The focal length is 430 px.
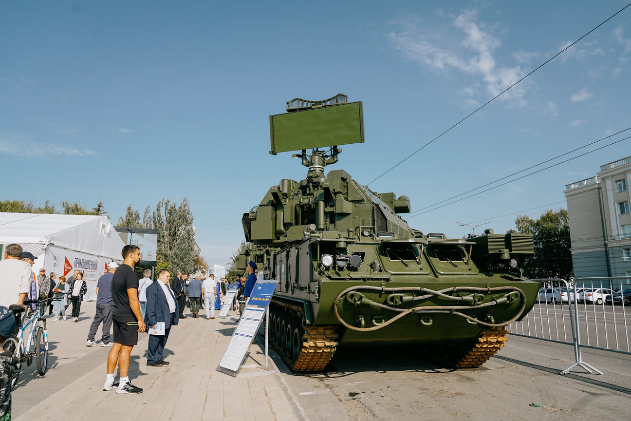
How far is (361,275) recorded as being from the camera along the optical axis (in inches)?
265

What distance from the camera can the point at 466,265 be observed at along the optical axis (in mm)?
7789

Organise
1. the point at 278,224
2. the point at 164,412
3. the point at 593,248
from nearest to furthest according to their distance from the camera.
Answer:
the point at 164,412 < the point at 278,224 < the point at 593,248

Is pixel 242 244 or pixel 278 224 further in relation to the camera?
pixel 242 244

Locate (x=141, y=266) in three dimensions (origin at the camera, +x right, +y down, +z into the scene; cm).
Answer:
(-1310, 420, 3234)

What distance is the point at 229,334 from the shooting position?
42.1 ft

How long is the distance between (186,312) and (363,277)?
17823 millimetres

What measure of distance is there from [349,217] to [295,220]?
1902mm

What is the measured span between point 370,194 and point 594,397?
8.39m

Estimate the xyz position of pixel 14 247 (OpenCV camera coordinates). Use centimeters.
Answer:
(-412, 51, 589)

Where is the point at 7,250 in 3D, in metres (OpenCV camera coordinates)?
(-4.13, 0.54, 5.76)

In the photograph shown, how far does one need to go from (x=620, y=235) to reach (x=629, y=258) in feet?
8.26

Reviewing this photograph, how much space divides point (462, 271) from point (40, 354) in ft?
23.3

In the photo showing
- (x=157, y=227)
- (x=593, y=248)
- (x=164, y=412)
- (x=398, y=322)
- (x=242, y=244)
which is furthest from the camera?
(x=157, y=227)

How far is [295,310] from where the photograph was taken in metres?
7.98

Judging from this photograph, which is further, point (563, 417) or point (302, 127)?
point (302, 127)

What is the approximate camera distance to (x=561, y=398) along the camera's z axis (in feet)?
20.1

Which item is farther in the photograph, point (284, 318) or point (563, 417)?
point (284, 318)

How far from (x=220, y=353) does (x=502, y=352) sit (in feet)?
21.8

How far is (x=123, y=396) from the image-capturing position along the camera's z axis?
569 cm

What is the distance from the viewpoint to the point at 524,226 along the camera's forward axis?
178 feet

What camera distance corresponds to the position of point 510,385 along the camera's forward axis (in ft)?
22.5

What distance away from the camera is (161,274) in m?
8.49
